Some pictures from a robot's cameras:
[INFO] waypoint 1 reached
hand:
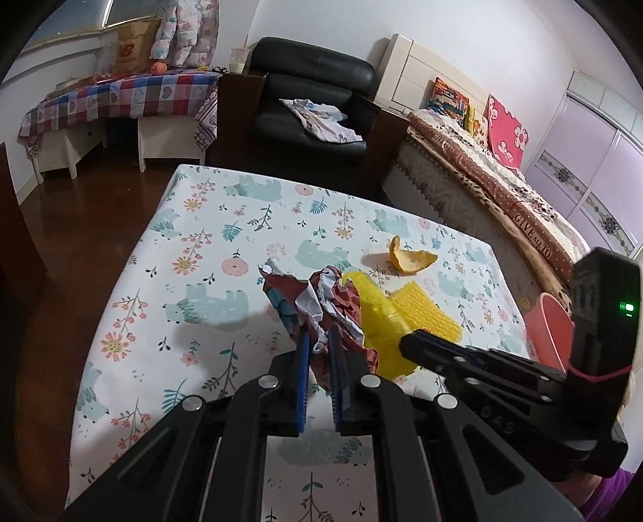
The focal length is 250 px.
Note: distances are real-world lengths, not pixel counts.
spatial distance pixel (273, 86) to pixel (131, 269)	1.426 m
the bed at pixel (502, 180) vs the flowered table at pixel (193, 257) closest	The flowered table
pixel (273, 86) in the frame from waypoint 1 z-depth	1.105 m
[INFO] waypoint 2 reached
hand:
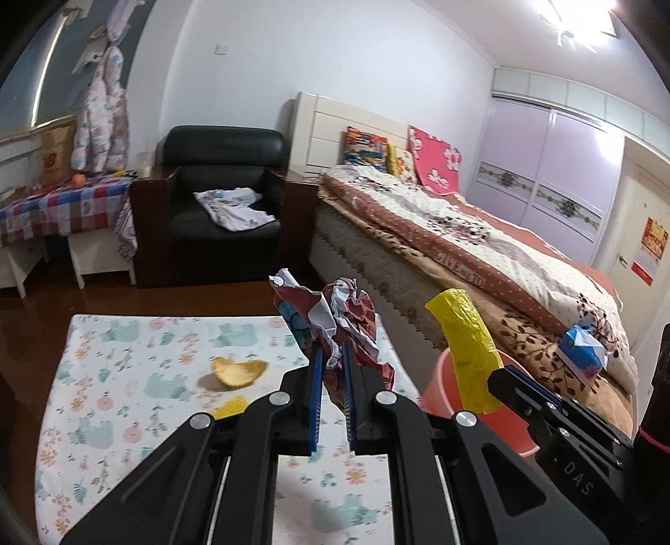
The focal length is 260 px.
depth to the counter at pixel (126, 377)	0.231 m
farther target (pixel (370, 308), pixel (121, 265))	Pixel (121, 265)
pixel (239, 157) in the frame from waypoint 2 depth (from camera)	1.396 m
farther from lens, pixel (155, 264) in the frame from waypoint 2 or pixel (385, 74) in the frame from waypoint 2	Pixel (385, 74) in the frame from waypoint 2
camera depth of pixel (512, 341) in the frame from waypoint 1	0.256 m
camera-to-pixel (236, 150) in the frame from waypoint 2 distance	1.375 m
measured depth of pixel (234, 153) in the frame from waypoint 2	1.370 m
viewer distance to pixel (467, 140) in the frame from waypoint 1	1.055 m
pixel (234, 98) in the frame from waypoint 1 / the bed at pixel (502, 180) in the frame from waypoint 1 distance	1.149 m
